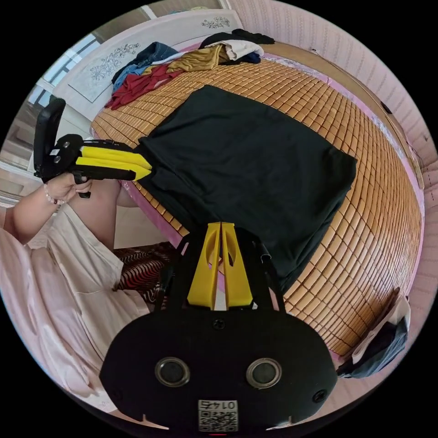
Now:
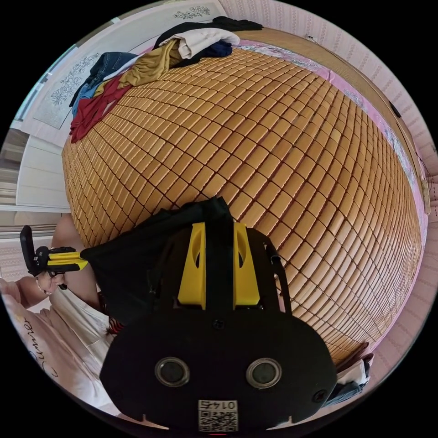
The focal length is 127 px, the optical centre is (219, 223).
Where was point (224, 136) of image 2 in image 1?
[271, 100]
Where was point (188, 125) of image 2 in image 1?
[247, 93]
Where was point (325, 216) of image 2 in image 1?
[337, 143]
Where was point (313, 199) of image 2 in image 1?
[327, 134]
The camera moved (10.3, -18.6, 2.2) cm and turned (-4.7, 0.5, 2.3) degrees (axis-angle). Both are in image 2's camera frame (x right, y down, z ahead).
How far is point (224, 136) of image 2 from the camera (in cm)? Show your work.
Match in image 1: (271, 100)
Lens distortion: too large to triangulate
Depth ≈ 15.7 cm
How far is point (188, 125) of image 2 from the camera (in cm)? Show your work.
Match in image 1: (247, 93)
Lens distortion: too large to triangulate
Depth ≈ 16.3 cm
